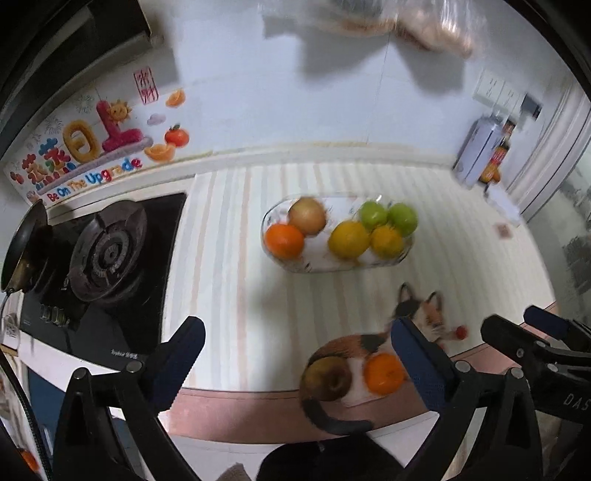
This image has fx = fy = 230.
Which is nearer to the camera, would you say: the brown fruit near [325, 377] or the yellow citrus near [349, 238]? the brown fruit
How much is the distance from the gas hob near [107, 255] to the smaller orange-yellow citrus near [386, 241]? around 57.0 cm
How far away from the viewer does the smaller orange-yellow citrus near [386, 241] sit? around 34.8 cm
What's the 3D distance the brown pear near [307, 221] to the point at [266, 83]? around 28.6 cm
